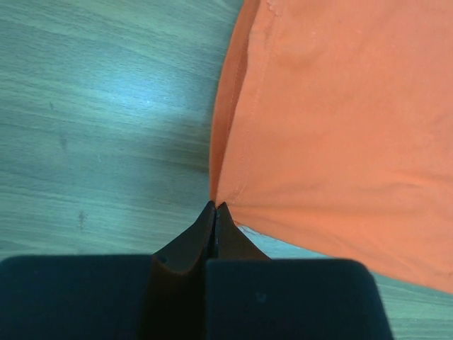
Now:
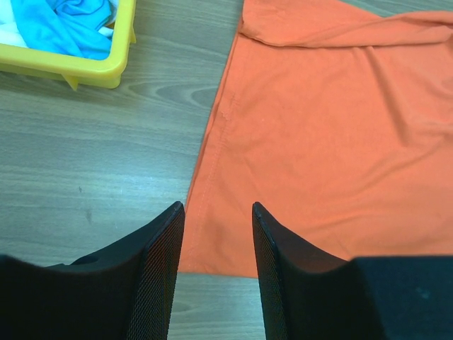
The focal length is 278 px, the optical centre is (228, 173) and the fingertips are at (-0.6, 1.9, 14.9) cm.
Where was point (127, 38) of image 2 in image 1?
out of view
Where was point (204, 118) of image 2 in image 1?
[227, 26]
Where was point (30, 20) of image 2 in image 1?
out of view
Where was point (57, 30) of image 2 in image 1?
out of view
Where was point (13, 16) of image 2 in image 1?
out of view
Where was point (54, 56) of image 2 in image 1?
out of view
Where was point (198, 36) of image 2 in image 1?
out of view
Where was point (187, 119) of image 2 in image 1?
[204, 23]
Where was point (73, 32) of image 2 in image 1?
out of view
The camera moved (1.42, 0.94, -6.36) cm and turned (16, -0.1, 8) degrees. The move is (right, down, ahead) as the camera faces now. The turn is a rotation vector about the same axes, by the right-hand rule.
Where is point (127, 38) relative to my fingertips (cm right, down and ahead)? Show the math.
Same point in image 1: out of view, so can't triangulate
Estimated depth: about 22.7 cm
Right of the camera = (x - centre x) * depth / focal length = (127 - 228) * 22.7 / 278 = -8.2 cm
Down from the camera = (y - centre y) * depth / focal length = (38 - 173) * 22.7 / 278 = -11.0 cm
Offset = (right, down, depth) - fingertips = (-8.2, -11.0, 22.7) - (-0.6, 1.9, 14.9) = (-7.6, -12.9, 7.8) cm
Between the fingers? no
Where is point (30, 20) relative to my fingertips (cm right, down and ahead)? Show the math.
Same point in image 1: out of view, so can't triangulate
Estimated depth: about 23.0 cm
Right of the camera: about -16.6 cm
Down from the camera: about -12.8 cm
Offset = (right, down, depth) - fingertips = (-16.6, -12.8, 23.0) - (-0.6, 1.9, 14.9) = (-16.0, -14.7, 8.1) cm
Between the fingers? no
